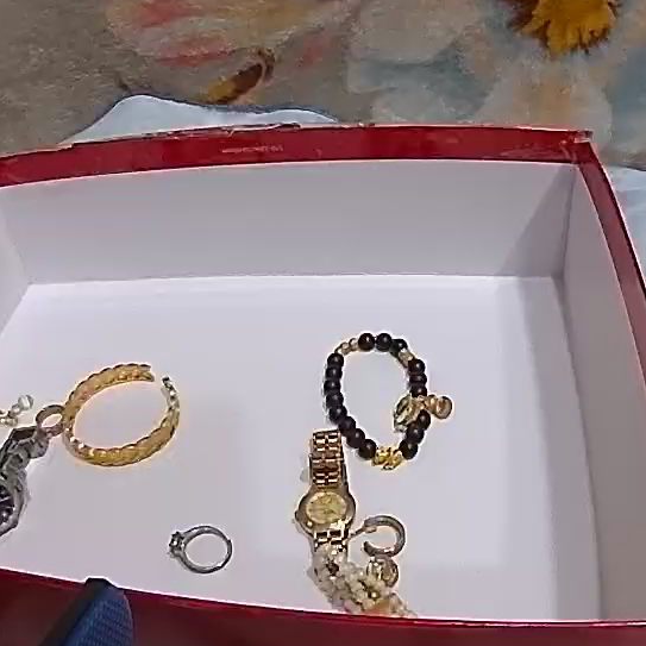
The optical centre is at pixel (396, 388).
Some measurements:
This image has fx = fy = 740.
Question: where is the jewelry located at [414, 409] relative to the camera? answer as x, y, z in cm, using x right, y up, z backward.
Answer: (0.5, -0.8, -32.0)

